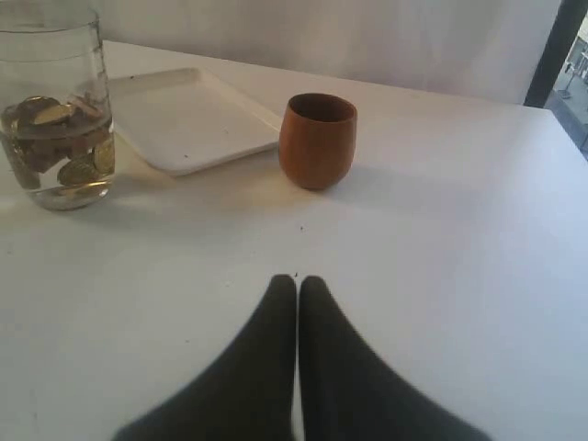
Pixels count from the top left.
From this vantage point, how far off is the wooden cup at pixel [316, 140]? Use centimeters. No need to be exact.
I'd say 40 centimeters.
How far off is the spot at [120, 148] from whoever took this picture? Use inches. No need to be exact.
I'd estimate 19 inches.
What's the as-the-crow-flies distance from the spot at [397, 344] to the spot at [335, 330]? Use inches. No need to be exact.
Best guess: 9 inches.
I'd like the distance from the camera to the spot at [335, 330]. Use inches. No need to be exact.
The depth is 3 inches.
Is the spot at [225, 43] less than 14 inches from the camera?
No
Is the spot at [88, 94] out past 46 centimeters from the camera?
No
